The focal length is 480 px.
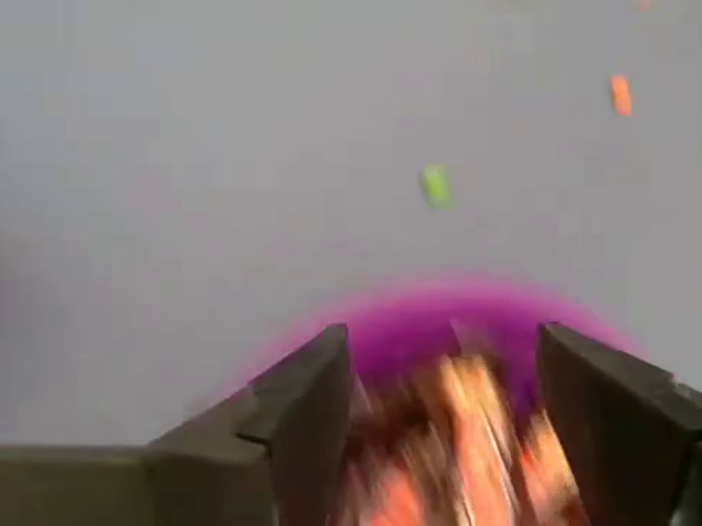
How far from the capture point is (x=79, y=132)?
276mm

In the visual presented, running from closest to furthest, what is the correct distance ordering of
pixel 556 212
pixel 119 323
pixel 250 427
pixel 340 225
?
pixel 250 427
pixel 119 323
pixel 340 225
pixel 556 212

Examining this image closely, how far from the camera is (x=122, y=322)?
253mm

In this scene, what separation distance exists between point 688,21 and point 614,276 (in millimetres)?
247

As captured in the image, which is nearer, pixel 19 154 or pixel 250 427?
pixel 250 427

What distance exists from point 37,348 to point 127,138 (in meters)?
0.120

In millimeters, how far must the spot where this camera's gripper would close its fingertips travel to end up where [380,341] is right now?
162

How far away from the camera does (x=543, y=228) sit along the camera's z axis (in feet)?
0.985

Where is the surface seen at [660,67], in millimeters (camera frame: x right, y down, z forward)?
(244, -155, 351)

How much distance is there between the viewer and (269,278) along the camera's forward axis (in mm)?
269

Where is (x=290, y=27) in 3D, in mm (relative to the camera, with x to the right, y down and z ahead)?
(-39, -153, 313)

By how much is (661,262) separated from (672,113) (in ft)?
0.408

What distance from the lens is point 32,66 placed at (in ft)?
0.926

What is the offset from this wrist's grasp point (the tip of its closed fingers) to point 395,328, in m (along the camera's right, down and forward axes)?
(0.005, 0.017, 0.163)

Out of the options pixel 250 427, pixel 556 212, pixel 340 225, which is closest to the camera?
pixel 250 427

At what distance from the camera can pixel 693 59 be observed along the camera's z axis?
0.359 metres

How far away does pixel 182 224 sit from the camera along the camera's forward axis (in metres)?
0.270

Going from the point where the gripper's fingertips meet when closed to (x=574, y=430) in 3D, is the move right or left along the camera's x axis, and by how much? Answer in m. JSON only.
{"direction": "right", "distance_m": 0.019}

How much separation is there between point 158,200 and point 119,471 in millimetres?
256

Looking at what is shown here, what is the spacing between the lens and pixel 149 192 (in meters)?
0.272

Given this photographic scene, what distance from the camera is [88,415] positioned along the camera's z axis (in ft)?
0.786

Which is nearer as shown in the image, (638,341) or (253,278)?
(253,278)

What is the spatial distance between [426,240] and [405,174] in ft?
0.145

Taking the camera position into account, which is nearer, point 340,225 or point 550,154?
point 340,225

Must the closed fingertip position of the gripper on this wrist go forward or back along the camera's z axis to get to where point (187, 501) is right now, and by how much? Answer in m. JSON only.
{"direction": "back", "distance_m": 0.065}

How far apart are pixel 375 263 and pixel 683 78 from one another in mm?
300

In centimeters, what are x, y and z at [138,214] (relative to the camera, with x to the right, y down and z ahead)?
(-11.4, -2.6, 26.8)
